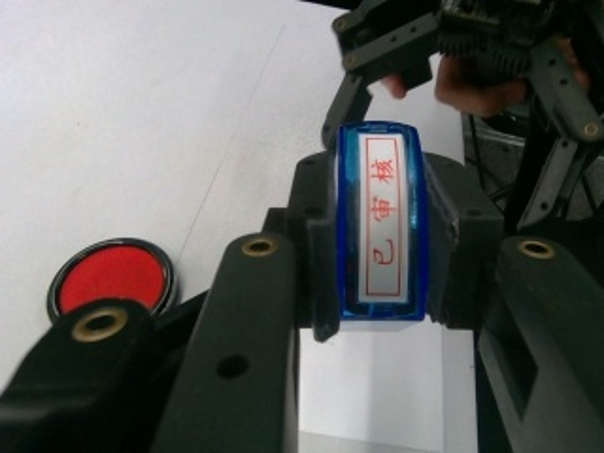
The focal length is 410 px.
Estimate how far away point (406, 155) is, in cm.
10.8
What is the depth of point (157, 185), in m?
0.300
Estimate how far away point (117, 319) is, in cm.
6.3
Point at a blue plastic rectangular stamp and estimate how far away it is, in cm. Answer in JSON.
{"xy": [382, 193], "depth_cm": 10.4}
